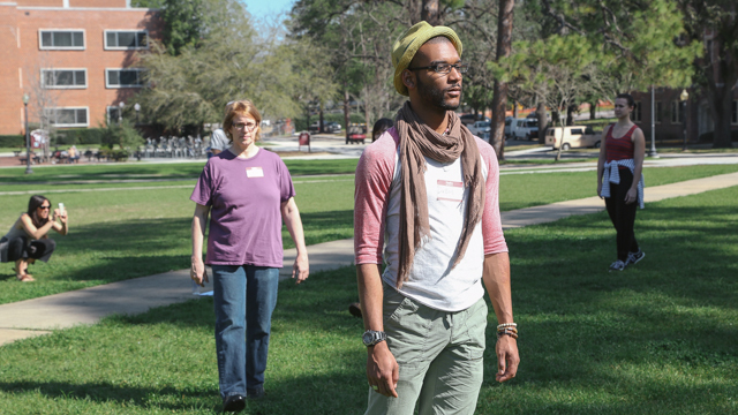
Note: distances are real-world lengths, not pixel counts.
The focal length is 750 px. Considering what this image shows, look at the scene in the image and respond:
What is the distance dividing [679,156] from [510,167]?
36.1 ft

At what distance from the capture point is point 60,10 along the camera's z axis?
62344mm

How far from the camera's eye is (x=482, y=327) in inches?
109

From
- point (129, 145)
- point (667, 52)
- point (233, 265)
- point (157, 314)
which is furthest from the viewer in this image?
point (129, 145)

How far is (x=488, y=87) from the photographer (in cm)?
3859

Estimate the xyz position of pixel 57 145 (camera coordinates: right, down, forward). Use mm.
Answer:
(-23957, -4738, 57312)

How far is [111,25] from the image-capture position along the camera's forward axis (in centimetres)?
6334

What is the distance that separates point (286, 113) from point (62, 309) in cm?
4608

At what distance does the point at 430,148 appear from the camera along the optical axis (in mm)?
2604

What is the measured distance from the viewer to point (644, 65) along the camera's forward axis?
79.8 ft

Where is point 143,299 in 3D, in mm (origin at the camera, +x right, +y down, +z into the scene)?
(-2378, 967, 7871)

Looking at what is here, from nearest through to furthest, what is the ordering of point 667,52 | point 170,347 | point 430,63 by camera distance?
point 430,63 → point 170,347 → point 667,52

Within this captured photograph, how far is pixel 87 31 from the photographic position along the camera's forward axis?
2478 inches

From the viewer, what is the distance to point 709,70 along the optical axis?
43.2 metres

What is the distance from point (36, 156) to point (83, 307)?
137ft

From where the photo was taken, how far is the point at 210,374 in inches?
209

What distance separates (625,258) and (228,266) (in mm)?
5389

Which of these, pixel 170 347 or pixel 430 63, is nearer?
pixel 430 63

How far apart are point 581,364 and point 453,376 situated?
8.84ft

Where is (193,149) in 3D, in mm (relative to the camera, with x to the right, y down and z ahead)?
(-11635, -3853, 49375)

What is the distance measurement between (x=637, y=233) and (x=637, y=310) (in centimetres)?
493

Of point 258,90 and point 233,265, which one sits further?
point 258,90

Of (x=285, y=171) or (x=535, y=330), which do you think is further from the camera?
(x=535, y=330)
